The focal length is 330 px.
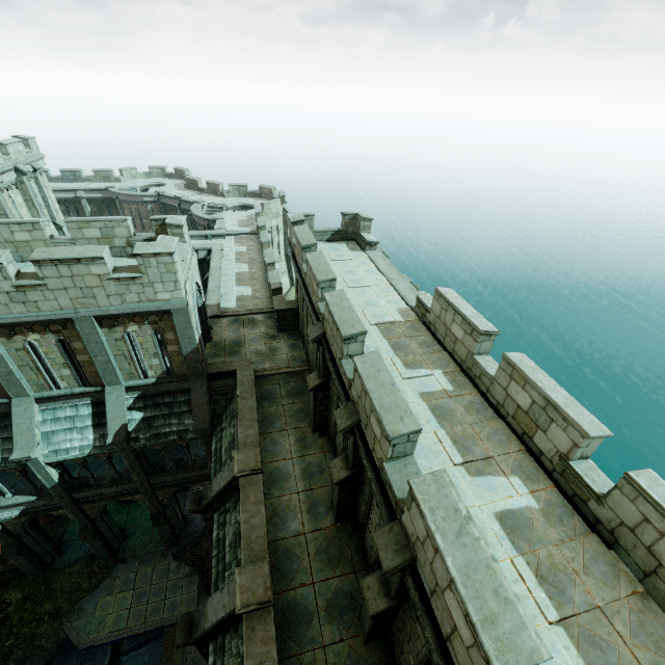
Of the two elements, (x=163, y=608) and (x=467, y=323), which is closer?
(x=467, y=323)

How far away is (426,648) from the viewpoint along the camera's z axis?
585 centimetres

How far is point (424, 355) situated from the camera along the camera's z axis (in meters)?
9.69

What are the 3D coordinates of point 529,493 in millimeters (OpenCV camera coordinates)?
(3812, 3108, 6438)

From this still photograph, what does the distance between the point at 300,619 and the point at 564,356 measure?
57.1 meters

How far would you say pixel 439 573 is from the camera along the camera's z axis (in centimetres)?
456

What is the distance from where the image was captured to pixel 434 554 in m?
4.61

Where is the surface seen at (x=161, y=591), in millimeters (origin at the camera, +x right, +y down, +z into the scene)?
(-8803, 13352, 17125)

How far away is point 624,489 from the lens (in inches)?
210

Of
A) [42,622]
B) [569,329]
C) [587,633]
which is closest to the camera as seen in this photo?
[587,633]

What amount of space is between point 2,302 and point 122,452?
7050 millimetres

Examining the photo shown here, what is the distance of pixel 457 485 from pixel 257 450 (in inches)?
277

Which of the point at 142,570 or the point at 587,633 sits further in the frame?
the point at 142,570

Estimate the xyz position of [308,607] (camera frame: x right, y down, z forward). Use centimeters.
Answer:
(-63, 711, 860)

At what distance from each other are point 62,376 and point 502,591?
51.1 ft

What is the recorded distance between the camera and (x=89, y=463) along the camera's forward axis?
1684cm

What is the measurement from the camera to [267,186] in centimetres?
3916

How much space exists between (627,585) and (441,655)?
10.8 ft

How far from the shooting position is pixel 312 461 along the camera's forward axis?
12.0 m

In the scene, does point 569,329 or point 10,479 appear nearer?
point 10,479

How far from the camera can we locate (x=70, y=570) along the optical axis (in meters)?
17.4

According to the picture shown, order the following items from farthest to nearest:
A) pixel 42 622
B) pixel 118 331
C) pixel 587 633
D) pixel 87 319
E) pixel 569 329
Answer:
pixel 569 329 > pixel 42 622 > pixel 118 331 > pixel 87 319 > pixel 587 633

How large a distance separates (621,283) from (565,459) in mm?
98179
